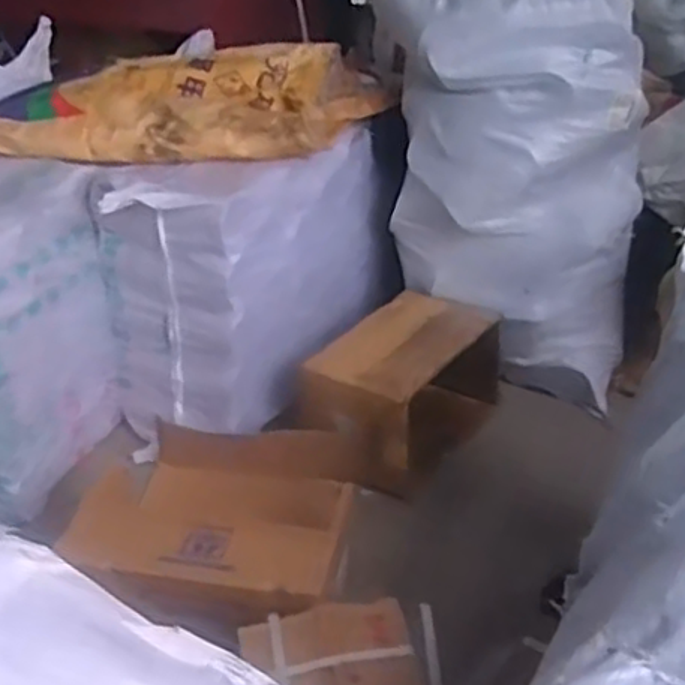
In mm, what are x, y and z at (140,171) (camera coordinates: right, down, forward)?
(-340, -287, 1499)

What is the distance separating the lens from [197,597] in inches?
43.77

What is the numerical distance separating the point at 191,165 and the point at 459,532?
2.745 feet

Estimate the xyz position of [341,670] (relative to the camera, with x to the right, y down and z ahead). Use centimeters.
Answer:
(-0.1, 37.3, 100.6)

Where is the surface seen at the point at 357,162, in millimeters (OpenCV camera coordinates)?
(28, -331, 1632)

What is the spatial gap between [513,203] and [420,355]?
1.073 ft

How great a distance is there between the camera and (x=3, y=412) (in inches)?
52.64

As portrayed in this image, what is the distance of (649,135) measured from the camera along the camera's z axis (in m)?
1.746

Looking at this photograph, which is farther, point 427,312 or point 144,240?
point 427,312

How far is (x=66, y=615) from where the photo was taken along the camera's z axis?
0.701 m

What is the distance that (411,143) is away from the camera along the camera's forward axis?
1.549m

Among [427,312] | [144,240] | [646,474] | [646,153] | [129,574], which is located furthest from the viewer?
[646,153]

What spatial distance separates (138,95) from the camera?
1.561 metres

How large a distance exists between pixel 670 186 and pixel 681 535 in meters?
1.084

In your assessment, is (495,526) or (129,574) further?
(495,526)

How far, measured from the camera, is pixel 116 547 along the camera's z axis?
1171 millimetres

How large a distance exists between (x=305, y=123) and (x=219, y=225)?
0.724 feet

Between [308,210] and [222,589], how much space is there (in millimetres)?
687

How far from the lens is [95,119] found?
5.015 ft

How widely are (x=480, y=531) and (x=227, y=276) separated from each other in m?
0.693

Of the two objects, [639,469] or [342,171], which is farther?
[342,171]

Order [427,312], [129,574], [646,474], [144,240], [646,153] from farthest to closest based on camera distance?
1. [646,153]
2. [427,312]
3. [144,240]
4. [129,574]
5. [646,474]

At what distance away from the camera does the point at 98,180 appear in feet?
4.743
